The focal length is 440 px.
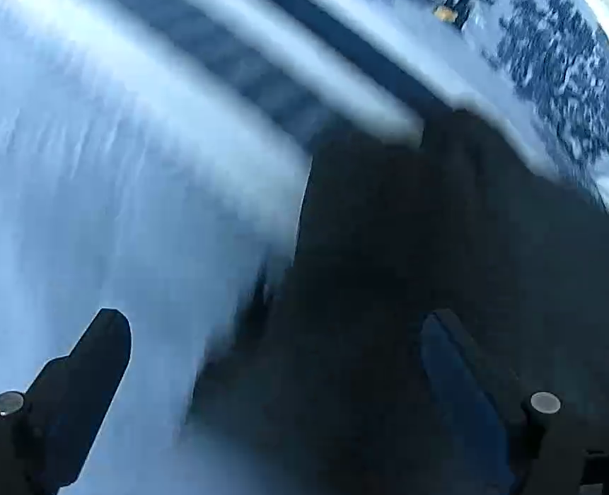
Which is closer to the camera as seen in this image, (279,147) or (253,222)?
(253,222)

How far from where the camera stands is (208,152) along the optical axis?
0.27m

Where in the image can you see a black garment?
(435, 293)

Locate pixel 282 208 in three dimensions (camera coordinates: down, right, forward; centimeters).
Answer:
(-2.5, -1.4, 27.9)

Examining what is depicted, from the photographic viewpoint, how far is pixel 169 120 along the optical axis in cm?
26.2

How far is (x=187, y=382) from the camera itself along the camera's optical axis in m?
0.18

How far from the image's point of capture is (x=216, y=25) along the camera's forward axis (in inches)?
13.85

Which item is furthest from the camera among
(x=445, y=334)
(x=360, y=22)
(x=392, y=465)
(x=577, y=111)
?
(x=577, y=111)

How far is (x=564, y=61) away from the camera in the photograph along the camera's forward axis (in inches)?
23.90

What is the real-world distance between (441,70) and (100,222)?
55.3 cm

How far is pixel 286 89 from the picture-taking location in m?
0.35

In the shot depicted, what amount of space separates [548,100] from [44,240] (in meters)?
0.76

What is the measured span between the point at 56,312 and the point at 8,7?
0.24 meters

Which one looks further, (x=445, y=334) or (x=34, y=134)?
(x=34, y=134)

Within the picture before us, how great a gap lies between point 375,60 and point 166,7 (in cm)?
25.7

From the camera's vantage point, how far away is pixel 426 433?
0.580ft

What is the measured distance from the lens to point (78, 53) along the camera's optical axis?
0.25 m

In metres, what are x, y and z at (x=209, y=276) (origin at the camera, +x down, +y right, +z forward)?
(0.016, -0.049, 0.221)
